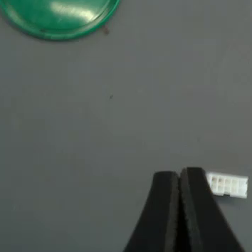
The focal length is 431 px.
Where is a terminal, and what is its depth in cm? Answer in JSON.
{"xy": [226, 184], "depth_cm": 28.9}
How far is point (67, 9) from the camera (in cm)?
30.1
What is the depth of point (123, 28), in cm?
30.6
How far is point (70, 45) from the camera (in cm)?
29.9
